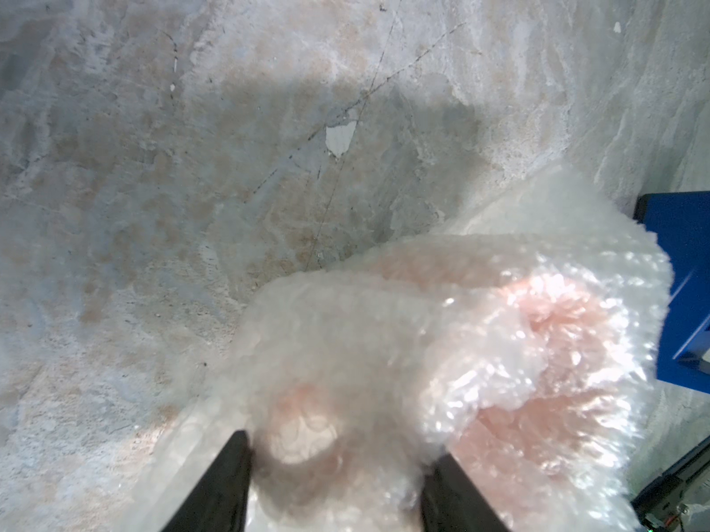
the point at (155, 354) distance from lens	133 millimeters.
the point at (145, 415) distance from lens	135 millimeters.
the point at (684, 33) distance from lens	283 millimeters.
